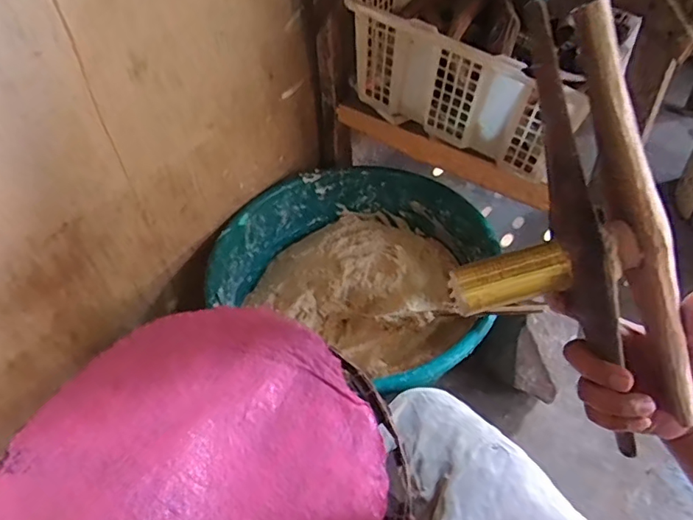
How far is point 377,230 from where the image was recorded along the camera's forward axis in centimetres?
92.1

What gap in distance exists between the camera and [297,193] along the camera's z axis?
92.3cm

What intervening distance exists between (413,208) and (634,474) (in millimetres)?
524

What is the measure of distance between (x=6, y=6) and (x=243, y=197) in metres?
0.416

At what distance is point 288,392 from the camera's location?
0.528m

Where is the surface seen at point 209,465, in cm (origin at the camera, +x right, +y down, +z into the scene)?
(-12.2, 18.3, 47.0)

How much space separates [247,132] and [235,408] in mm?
464

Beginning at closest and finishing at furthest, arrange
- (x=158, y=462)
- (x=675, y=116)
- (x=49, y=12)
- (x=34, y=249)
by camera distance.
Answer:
(x=158, y=462), (x=49, y=12), (x=34, y=249), (x=675, y=116)

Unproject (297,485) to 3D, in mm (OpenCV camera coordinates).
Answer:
(-43, 198, 463)

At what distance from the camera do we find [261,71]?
2.587 feet

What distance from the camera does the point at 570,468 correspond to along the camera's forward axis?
72.4 centimetres

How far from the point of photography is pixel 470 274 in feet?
1.158

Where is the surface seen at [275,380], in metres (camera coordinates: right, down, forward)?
(-0.073, 0.123, 0.539)

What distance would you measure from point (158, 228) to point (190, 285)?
0.128m

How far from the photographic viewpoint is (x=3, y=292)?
0.607m

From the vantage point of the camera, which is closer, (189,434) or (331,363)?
(189,434)

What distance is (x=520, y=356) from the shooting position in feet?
2.434

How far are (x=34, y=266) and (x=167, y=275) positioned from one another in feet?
0.659

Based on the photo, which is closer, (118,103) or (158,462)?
(158,462)

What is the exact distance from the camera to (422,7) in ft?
2.683

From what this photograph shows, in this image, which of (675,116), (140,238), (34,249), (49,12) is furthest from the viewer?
(675,116)

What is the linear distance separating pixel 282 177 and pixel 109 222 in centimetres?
34.0

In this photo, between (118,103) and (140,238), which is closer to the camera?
(118,103)
